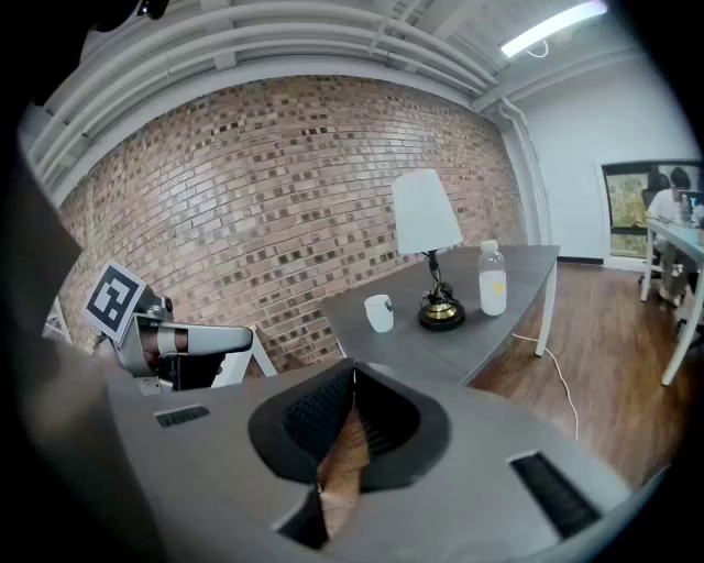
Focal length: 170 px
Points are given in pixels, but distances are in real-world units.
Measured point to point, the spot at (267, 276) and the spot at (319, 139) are 888 millimeters apart.
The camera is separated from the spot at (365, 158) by 942 millimeters.
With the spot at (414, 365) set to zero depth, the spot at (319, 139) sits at 525 millimeters.
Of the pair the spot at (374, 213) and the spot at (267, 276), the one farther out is the spot at (374, 213).
